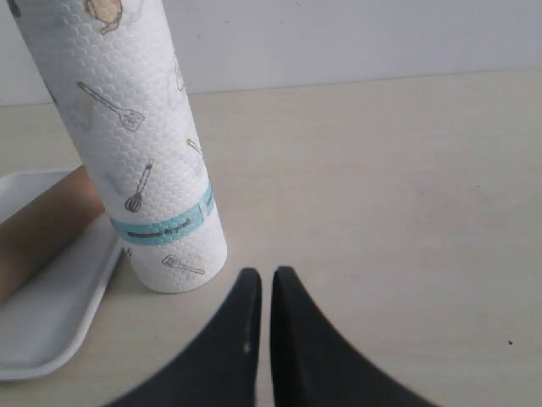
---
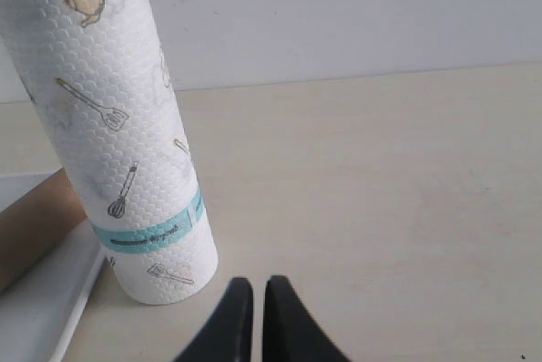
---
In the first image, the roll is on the left.
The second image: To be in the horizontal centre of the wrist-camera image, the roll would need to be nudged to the right.
